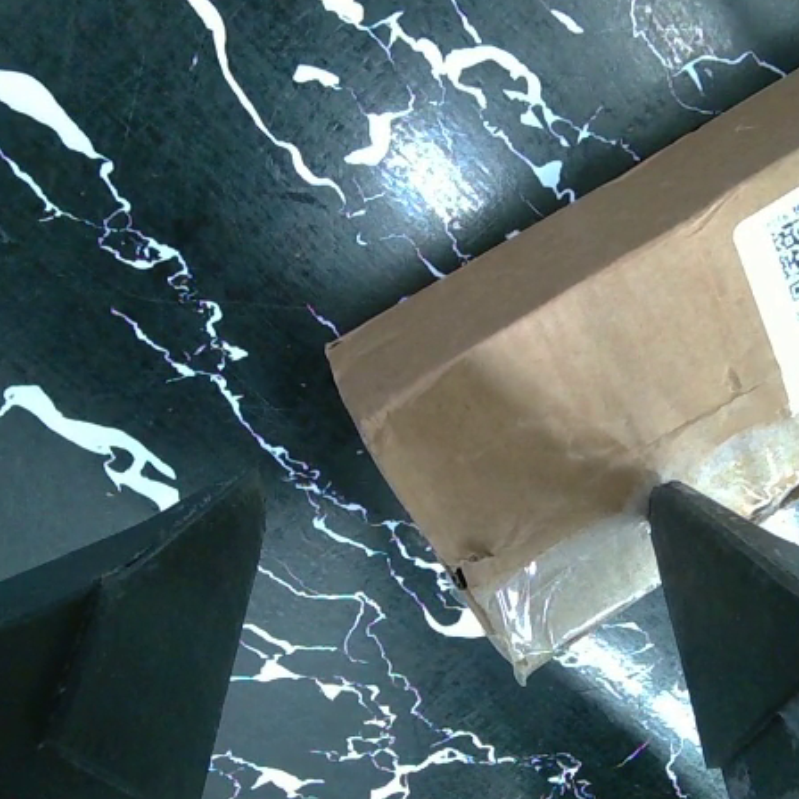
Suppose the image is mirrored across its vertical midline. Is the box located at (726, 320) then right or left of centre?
left
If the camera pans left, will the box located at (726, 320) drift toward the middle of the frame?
no
